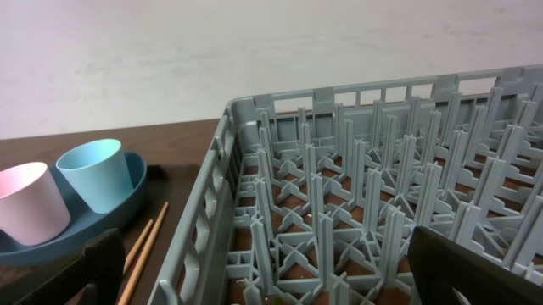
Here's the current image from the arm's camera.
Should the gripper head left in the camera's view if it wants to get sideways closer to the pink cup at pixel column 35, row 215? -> yes
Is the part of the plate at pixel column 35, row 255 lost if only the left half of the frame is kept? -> no
